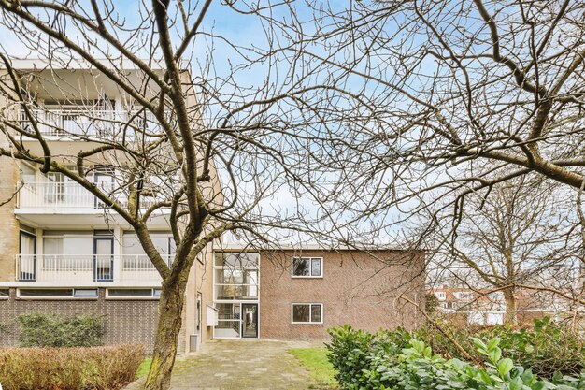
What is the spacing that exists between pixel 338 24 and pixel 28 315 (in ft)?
46.2

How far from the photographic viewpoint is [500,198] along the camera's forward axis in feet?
35.2

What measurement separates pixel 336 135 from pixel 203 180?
213cm

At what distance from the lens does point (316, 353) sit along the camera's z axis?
49.1 feet

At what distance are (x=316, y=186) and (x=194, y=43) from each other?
1.84 m

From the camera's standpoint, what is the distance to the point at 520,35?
4.44m

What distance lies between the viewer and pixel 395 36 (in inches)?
156

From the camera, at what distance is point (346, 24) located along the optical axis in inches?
139

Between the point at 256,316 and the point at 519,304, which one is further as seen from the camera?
the point at 256,316

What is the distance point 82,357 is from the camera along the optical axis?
8.57m

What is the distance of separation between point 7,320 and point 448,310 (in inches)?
575

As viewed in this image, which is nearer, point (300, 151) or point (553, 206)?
point (300, 151)

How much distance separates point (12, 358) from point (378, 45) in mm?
8908

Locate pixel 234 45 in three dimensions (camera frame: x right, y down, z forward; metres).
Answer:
(-0.50, -1.27, 3.54)

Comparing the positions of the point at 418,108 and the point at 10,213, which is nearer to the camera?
the point at 418,108

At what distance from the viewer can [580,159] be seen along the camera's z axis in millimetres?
4301

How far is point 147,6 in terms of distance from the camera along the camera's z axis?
325 centimetres

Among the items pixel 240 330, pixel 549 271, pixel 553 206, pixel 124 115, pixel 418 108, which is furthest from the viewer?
pixel 240 330

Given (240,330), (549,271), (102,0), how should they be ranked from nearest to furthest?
(102,0)
(549,271)
(240,330)

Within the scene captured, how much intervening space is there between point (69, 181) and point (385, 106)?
1522 cm

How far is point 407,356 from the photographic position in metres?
3.62

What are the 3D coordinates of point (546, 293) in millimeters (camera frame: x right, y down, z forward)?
(3032, 1173, 4988)

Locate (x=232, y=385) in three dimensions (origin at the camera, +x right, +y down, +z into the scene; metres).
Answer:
(-1.33, 4.22, 9.23)
